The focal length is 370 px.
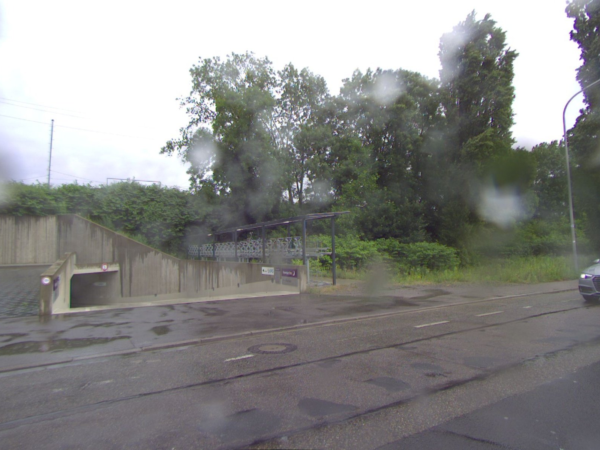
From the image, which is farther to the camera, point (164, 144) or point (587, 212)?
point (164, 144)

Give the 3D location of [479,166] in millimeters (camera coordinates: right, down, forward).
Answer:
(19188, -6038, 40624)

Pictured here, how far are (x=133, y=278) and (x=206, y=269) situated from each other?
980 cm

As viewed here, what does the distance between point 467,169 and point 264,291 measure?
102ft

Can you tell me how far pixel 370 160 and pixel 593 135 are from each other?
19274mm

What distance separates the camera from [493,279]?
16.7 meters

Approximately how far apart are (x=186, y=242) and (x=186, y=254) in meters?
2.06

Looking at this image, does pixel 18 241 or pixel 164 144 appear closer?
pixel 18 241

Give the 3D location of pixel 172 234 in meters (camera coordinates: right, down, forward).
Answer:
(-12.61, 0.89, 35.90)

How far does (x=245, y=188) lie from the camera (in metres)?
35.1

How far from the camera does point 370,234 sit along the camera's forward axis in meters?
36.9

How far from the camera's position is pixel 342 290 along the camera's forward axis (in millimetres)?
13536

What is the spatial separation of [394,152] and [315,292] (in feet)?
124

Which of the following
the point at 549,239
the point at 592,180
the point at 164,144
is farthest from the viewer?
the point at 549,239

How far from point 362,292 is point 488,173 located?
32.8m

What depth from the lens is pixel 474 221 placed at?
1703 inches

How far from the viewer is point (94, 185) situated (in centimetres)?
3692

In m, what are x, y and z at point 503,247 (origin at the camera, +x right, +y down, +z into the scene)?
(26.85, 2.87, 50.20)

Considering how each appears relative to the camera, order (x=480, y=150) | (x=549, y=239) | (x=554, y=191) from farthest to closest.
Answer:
(x=554, y=191) > (x=549, y=239) > (x=480, y=150)

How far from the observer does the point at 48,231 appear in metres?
31.6

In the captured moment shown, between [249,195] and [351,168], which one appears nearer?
[249,195]

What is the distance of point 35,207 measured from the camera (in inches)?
1238

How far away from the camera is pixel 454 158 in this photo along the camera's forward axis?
140 ft
